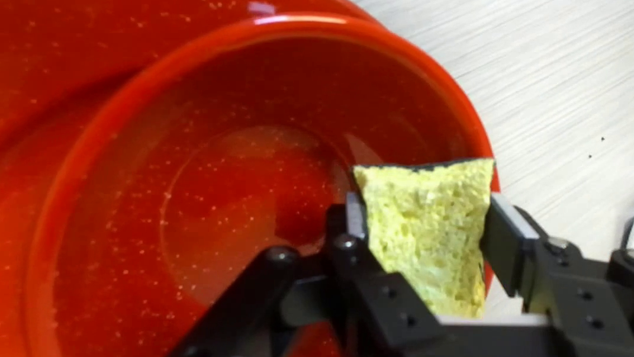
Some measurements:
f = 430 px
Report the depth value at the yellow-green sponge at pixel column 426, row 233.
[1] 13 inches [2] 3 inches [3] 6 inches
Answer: [3]
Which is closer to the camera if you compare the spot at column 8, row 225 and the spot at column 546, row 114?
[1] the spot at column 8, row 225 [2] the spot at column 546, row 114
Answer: [1]
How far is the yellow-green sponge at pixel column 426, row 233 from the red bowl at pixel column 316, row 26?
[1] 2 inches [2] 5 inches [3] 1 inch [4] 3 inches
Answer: [4]
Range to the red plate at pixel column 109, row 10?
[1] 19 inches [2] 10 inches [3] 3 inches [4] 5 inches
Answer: [4]
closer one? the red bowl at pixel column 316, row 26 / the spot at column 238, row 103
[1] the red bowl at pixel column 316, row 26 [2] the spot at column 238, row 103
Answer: [1]
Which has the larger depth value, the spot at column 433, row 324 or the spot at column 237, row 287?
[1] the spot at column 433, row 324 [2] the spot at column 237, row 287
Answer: [2]
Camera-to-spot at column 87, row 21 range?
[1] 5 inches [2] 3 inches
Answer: [1]
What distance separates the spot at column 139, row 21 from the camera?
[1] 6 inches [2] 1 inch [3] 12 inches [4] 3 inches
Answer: [1]
